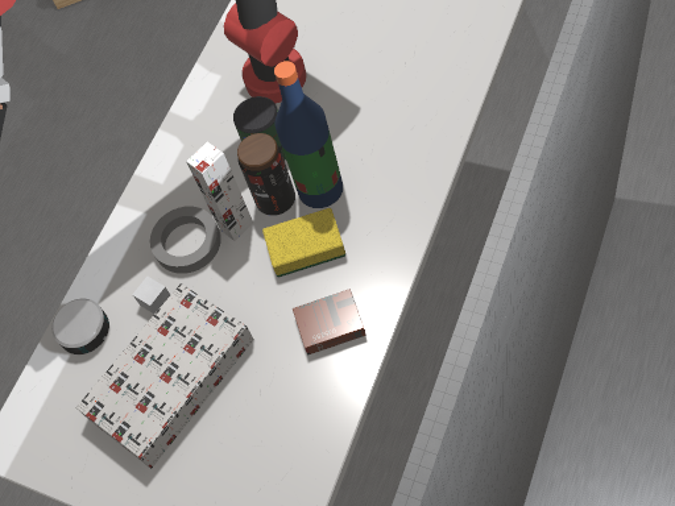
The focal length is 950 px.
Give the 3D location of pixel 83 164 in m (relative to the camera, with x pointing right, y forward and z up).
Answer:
(-0.708, 2.602, 0.248)

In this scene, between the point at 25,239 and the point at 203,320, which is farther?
the point at 25,239

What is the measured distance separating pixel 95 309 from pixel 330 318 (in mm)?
372

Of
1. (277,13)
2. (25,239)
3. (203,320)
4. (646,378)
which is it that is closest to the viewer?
(203,320)

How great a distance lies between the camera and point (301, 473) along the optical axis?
132.3cm

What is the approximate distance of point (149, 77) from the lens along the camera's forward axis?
2725 millimetres

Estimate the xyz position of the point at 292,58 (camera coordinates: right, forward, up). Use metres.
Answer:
(-0.080, 1.657, 0.342)

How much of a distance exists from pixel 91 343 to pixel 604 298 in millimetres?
1225

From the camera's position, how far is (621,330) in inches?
84.09

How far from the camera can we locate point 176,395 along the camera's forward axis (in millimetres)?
1354

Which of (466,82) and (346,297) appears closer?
(346,297)

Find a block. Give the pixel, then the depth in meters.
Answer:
[150,294], 1.458 meters

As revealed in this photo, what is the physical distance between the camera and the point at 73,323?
145.6 centimetres

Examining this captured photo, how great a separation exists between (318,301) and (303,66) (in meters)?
0.461

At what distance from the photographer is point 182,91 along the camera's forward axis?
5.592 feet

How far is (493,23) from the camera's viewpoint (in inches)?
65.82

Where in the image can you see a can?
(81, 326)

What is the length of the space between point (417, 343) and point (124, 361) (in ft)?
3.089

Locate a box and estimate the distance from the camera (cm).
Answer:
(328,322), 140.2 cm

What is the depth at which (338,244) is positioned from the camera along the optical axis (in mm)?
1454
